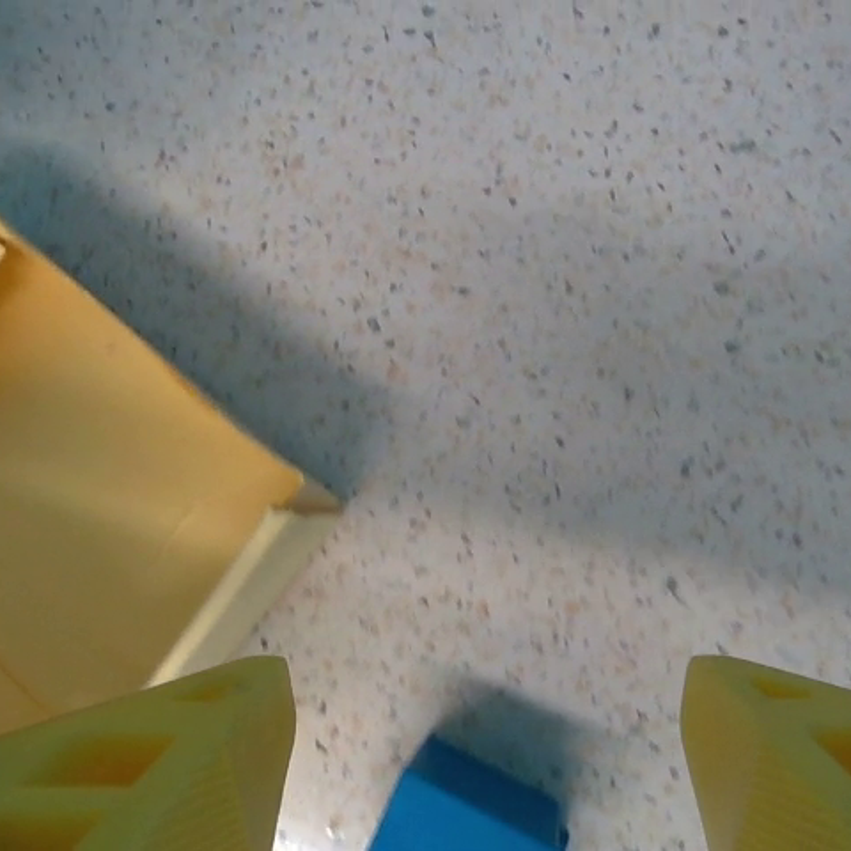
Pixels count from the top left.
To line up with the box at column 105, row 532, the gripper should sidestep left.
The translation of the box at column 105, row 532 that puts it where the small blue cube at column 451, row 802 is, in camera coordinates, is 10.4cm right, 5.2cm down and 5.0cm back.
